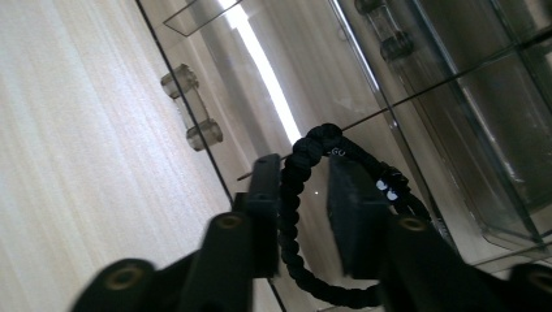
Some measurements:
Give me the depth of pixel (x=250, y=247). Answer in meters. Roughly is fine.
Depth: 0.06 m.
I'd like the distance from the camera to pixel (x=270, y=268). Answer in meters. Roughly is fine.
I'd say 0.07 m.
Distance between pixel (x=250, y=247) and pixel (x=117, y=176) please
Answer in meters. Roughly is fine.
It's about 0.12 m.
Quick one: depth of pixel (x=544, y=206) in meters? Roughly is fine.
Maybe 0.14 m.
